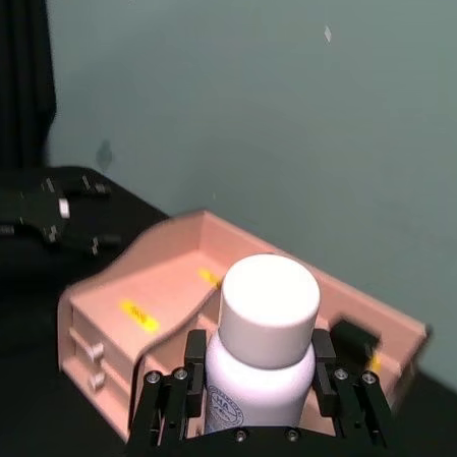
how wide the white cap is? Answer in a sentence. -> My estimate is 3.1 cm.
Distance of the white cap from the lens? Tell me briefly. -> 13.4 cm.
